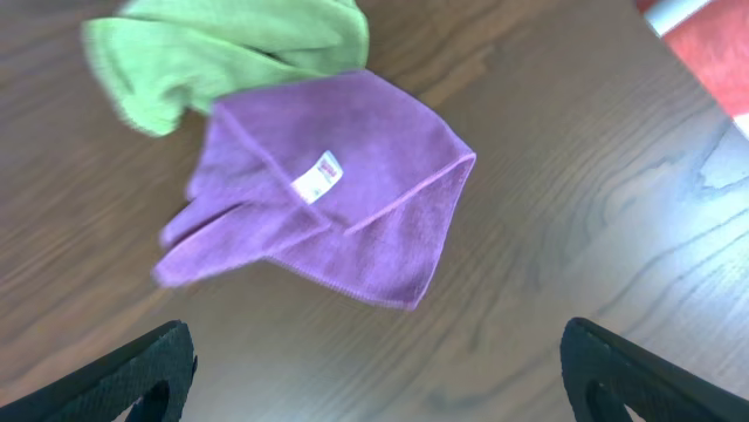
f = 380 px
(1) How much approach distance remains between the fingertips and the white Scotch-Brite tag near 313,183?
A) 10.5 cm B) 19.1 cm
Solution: B
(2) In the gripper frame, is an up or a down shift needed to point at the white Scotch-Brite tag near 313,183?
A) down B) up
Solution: A
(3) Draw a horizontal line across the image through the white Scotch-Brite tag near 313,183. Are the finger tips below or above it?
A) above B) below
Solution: B
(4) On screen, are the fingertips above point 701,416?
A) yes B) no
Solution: A
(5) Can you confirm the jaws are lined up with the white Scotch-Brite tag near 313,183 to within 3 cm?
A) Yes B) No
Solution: B
